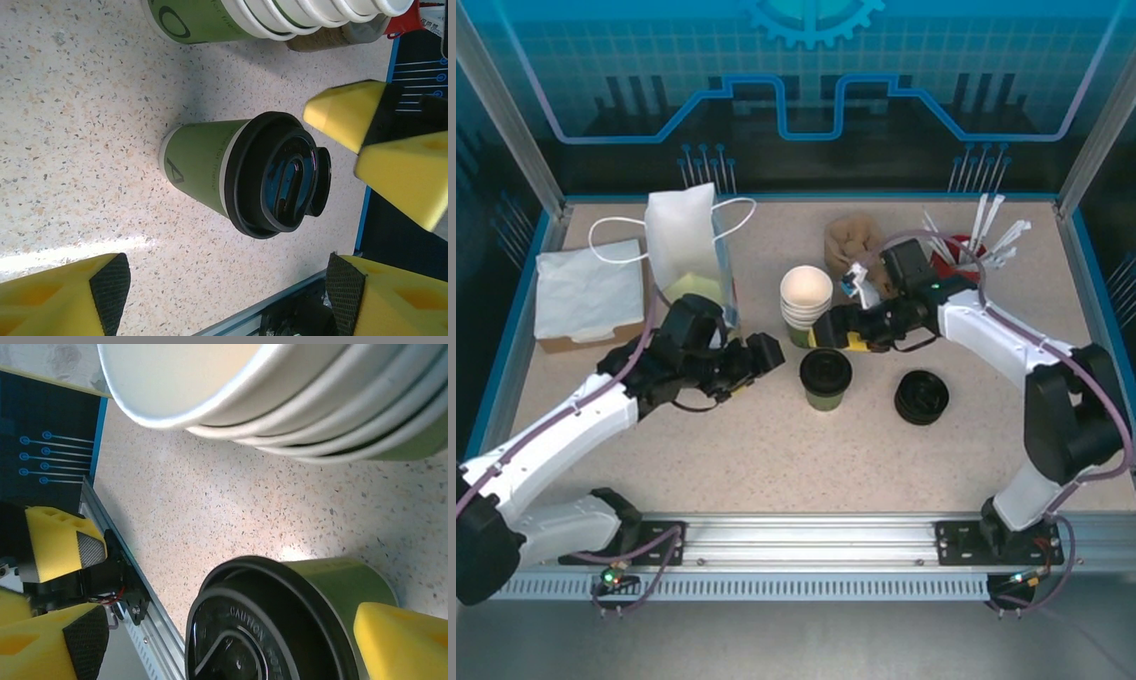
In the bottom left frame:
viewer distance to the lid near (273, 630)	103 mm
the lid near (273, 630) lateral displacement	Right: 17 mm
